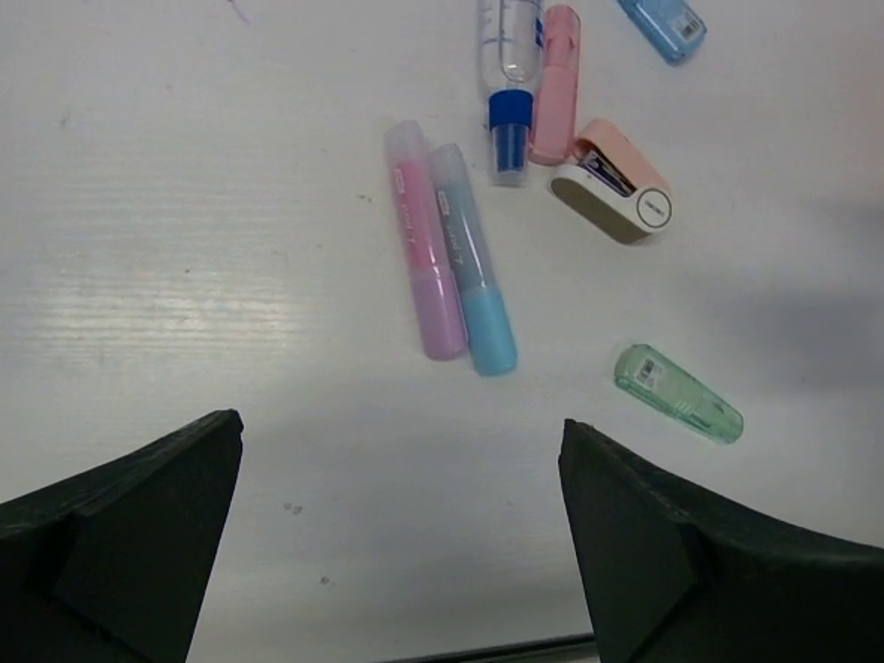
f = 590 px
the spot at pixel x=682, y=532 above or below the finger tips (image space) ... Below.
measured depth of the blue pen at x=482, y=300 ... 29.2 cm.
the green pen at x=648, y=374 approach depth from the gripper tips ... 12.0 cm.
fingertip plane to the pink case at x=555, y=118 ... 21.3 cm.
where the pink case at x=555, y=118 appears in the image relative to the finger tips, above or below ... Above.
